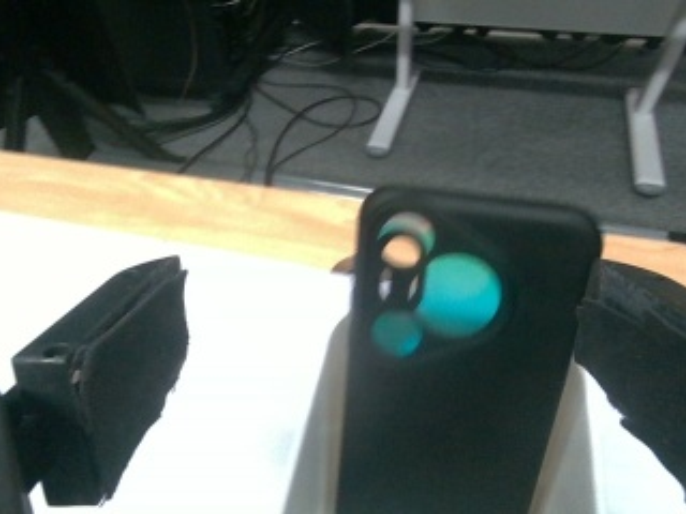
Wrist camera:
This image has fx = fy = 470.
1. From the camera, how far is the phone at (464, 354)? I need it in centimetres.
16.1
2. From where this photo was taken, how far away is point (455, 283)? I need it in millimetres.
153
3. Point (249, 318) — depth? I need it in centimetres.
30.4
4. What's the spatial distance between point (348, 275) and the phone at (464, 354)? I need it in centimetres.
17.5
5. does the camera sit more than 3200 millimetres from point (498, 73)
No
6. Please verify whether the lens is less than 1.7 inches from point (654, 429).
No
